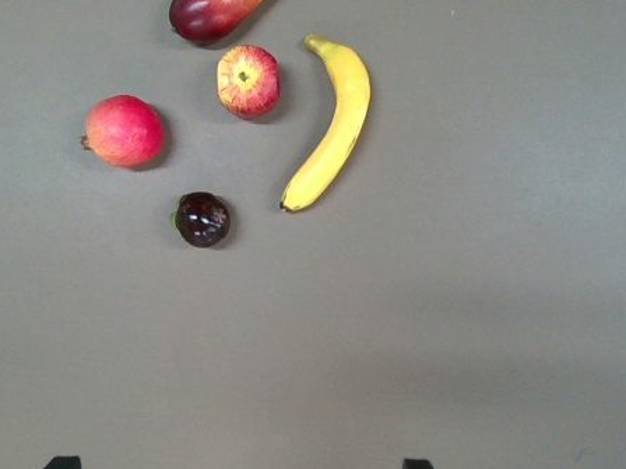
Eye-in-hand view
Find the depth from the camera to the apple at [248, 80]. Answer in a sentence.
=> The depth is 0.545 meters.
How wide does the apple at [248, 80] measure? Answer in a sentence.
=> I'd put it at 0.062 meters.
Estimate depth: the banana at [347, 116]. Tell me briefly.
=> 0.569 meters or so.
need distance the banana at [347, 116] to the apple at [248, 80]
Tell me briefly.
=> ~0.110 meters
